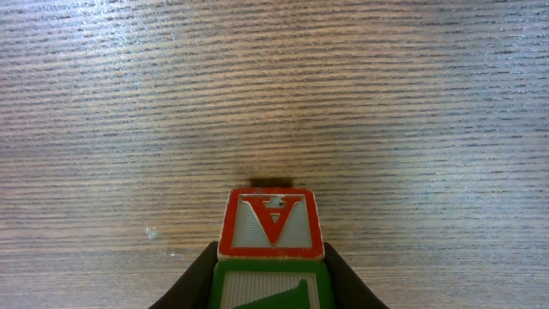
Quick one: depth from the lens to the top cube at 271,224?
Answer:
8.4 cm
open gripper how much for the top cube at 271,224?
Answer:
2.9 cm
